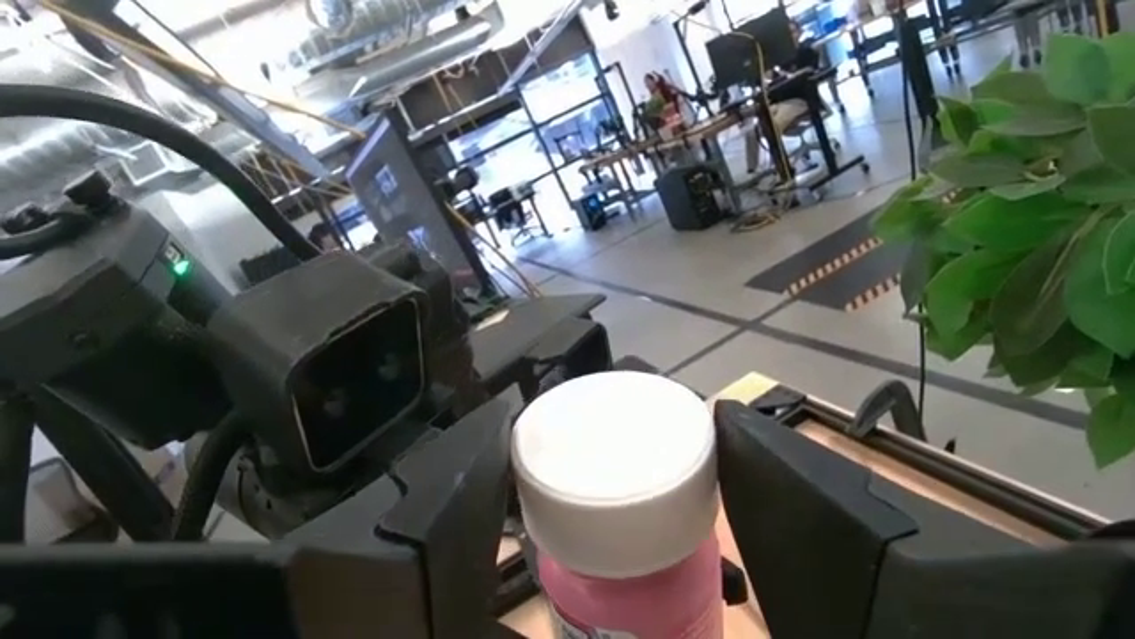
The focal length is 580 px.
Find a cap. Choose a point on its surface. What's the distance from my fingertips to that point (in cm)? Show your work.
Where the fingertips would meet: pixel (619, 422), depth ≈ 10.9 cm
Cap: pixel (614, 465), depth ≈ 9.4 cm
Ahead = object depth - fingertip depth = 9.4 - 10.9 = -1.5 cm
Right of the fingertips ≈ -0.2 cm
Down from the fingertips ≈ 0.5 cm
Distance = √(ahead² + right² + down²) = √((-1.5)² + (-0.2)² + 0.5²) = 1.6 cm
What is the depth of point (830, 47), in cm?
452.3
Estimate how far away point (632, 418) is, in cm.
10.4
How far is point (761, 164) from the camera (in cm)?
482.1
